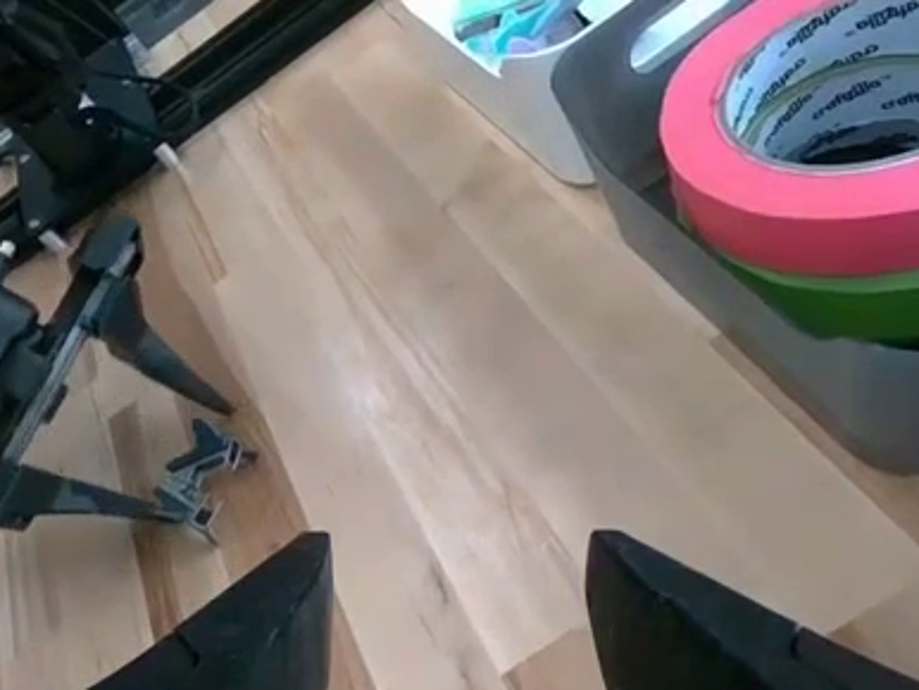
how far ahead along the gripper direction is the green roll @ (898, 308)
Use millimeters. 130 millimeters.
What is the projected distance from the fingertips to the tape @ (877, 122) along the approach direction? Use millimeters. 208 millimeters.
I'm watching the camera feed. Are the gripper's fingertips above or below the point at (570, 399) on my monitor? Below.
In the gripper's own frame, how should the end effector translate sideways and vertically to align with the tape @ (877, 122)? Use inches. 6.5 inches right; 2.5 inches up.
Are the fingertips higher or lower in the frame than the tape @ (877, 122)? Lower.
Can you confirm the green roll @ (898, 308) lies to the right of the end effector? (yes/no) Yes.
